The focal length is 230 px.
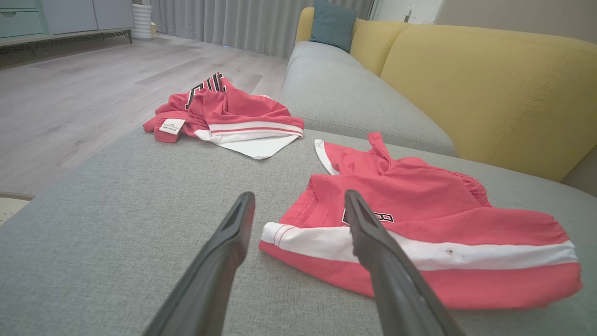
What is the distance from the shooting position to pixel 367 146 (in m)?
0.437

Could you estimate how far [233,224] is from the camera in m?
0.085

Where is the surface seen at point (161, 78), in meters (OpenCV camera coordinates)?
(-1.003, -0.731, 1.643)

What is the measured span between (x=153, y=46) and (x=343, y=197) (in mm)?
3125

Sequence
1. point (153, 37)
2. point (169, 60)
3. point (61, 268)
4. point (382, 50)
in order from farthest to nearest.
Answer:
1. point (153, 37)
2. point (169, 60)
3. point (382, 50)
4. point (61, 268)

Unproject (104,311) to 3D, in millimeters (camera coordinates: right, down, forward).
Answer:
(-136, 93, 152)

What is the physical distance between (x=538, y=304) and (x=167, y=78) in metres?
2.078

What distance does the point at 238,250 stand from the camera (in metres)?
0.080

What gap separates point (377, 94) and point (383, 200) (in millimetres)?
729

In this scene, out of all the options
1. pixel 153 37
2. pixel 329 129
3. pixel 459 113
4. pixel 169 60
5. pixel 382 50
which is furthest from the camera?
pixel 153 37

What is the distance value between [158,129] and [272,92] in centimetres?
164.8

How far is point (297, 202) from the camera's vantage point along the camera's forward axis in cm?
25.9

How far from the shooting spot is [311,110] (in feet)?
2.107

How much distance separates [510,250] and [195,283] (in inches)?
10.17

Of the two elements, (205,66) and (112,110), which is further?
(205,66)

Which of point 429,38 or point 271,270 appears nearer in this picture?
point 271,270

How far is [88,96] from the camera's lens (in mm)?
1209

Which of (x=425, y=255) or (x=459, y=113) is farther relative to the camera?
(x=459, y=113)

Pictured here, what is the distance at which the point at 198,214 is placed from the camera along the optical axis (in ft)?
0.747

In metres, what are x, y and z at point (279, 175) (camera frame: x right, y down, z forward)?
(-0.025, -0.003, 0.297)

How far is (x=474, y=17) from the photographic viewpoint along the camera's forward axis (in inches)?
46.46

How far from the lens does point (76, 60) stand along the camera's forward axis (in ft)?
5.384

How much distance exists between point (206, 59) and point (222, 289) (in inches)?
110.60
